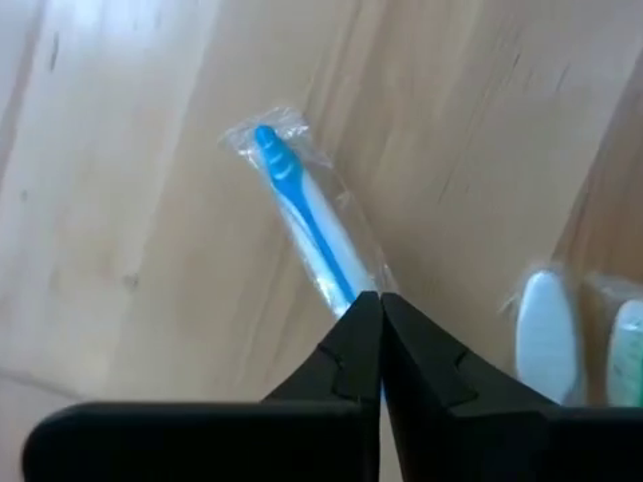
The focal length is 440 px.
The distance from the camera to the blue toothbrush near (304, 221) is 14.3 centimeters.
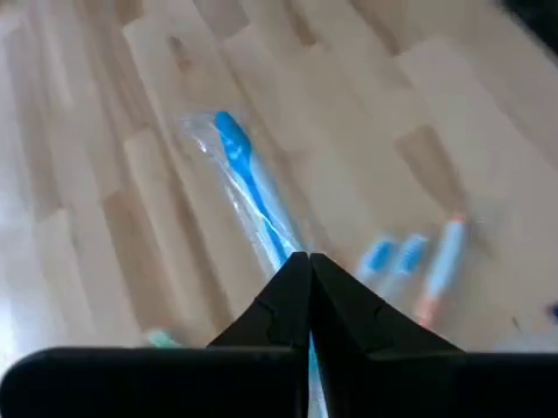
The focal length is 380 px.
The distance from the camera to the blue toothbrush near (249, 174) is 33.9 centimeters.
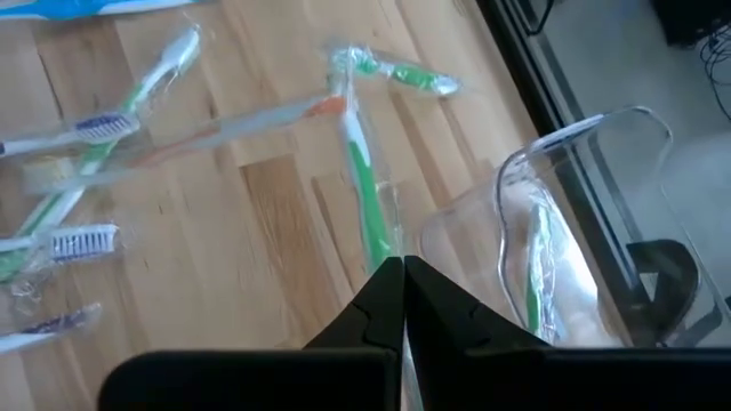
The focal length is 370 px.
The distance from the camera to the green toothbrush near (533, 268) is 29.2 centimeters.
